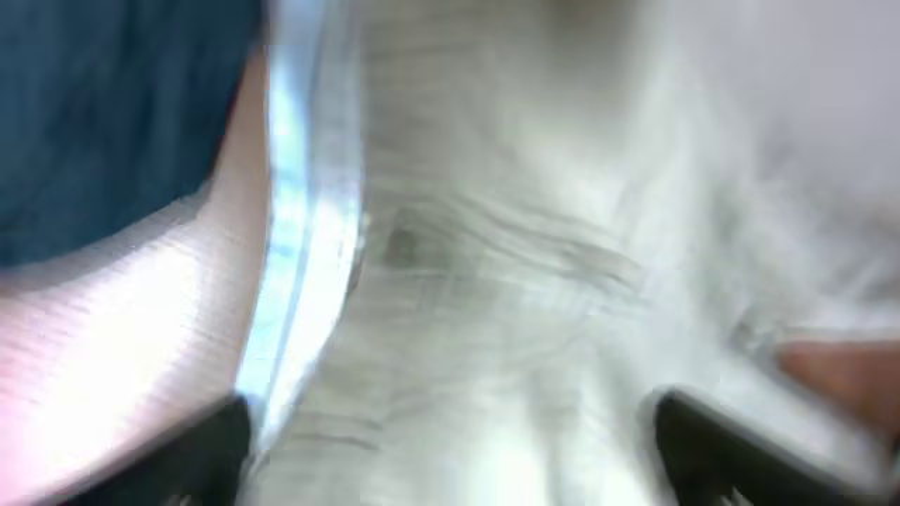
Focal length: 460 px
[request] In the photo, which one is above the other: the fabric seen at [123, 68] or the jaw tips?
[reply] the fabric seen at [123, 68]
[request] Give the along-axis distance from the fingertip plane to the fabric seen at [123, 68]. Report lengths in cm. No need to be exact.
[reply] 9
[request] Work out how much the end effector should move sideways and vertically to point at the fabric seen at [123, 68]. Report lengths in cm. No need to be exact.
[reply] 11 to the left, then 6 up
